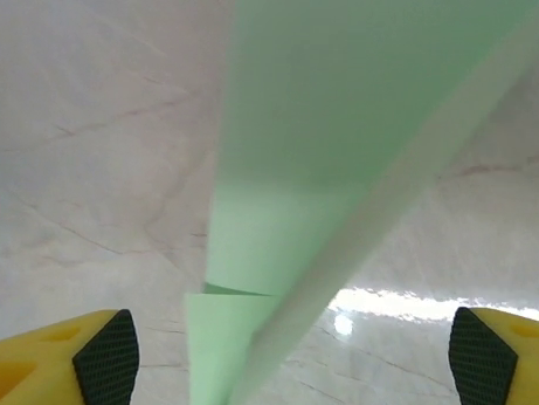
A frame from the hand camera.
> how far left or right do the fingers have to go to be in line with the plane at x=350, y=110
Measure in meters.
Right 0.018 meters.
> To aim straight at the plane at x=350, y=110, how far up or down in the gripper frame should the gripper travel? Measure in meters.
Up 0.024 meters.
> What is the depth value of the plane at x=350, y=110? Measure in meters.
0.139 meters.
